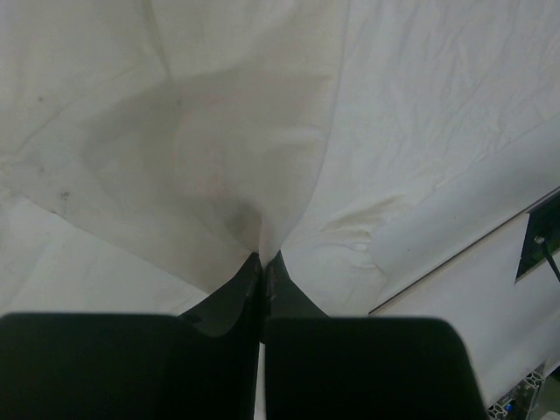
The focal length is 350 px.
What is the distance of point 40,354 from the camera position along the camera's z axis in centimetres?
3.2

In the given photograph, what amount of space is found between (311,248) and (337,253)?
0.096 feet

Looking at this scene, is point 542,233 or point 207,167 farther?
point 542,233

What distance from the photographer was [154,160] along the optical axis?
19.7 cm

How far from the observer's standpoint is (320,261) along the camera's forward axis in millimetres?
293

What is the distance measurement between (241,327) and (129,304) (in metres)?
0.216

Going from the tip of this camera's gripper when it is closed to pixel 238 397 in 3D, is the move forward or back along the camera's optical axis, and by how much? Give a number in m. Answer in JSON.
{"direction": "back", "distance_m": 0.083}

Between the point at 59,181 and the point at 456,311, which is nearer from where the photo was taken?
the point at 59,181

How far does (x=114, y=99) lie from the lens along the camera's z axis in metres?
0.175

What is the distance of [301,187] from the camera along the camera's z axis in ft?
0.825

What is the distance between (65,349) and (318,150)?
0.226 metres

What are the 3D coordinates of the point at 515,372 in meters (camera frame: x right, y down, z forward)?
(0.469, 0.316, 0.676)

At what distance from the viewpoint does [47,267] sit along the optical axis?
194 mm

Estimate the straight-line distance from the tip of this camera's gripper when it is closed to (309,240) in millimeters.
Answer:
131

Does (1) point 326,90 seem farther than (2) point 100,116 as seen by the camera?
Yes

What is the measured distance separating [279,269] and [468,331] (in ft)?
1.570

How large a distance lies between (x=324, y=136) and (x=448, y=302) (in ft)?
0.975

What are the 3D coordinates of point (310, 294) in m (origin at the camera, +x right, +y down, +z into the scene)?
(0.027, 0.072, 0.304)

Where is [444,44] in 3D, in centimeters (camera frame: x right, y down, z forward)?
(12.5, -12.8, 25.8)

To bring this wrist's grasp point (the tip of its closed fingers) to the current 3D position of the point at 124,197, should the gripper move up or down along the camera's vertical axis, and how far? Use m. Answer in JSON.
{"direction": "up", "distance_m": 0.026}

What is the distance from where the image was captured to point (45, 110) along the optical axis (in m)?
0.164

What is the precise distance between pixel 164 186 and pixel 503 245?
416 millimetres

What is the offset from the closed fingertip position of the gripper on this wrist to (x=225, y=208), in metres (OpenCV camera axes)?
(-0.030, -0.020, 0.081)

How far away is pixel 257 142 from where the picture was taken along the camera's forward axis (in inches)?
8.77

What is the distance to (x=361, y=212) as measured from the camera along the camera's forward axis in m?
0.291

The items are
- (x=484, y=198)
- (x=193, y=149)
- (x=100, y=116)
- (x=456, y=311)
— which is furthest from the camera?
(x=456, y=311)

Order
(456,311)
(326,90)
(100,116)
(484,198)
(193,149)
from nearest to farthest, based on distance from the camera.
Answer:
(100,116)
(193,149)
(326,90)
(484,198)
(456,311)
